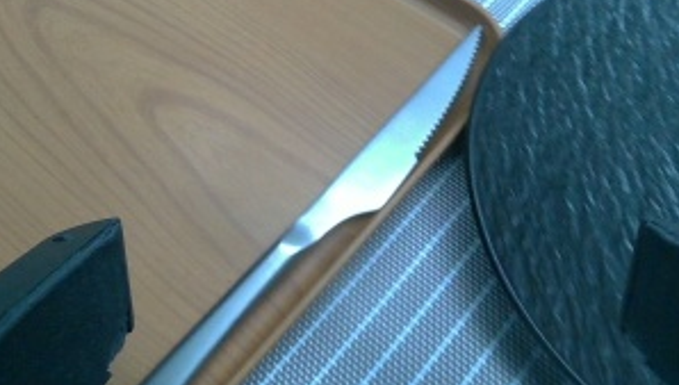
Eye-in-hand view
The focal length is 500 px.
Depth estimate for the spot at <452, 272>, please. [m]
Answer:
The z-distance from the camera to the spot at <452, 272> is 0.182 m.
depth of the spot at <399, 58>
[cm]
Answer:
In this image, the depth of the spot at <399, 58> is roughly 22.2 cm.
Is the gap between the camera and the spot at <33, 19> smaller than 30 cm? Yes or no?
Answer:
yes
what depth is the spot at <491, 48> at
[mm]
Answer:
The estimated depth of the spot at <491, 48> from the camera is 214 mm.
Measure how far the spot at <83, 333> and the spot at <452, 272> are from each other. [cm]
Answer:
Measured in 3D, the distance from the spot at <83, 333> to the spot at <452, 272> is 13.6 cm.
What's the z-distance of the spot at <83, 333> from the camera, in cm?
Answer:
Seen from the camera, the spot at <83, 333> lies at a depth of 7.3 cm.
